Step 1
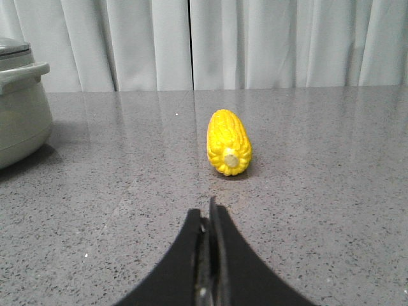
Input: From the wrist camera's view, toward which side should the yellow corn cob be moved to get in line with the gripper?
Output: Left.
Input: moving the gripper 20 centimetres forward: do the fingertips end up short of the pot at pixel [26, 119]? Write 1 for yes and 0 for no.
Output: 1
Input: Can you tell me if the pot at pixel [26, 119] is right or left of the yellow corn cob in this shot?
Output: Left.
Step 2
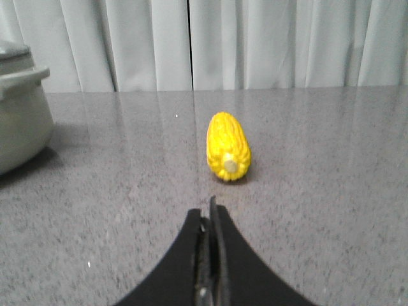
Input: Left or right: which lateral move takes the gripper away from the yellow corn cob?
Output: Left.
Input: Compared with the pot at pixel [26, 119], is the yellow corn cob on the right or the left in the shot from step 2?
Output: Right.
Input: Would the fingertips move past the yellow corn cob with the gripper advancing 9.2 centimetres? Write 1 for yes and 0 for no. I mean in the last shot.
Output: 0
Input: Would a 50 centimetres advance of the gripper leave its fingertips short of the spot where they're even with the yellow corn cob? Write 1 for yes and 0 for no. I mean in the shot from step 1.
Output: 0
